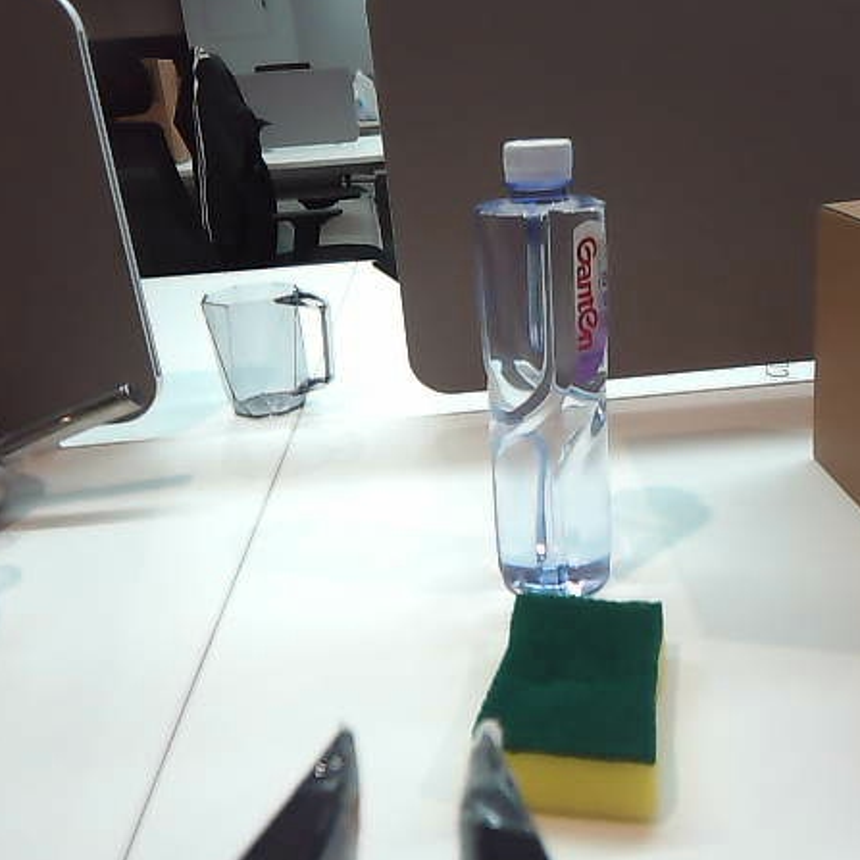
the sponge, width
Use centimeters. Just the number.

6.9

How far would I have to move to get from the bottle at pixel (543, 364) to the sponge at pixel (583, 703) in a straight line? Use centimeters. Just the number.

15.5

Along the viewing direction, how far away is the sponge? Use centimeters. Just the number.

34.8

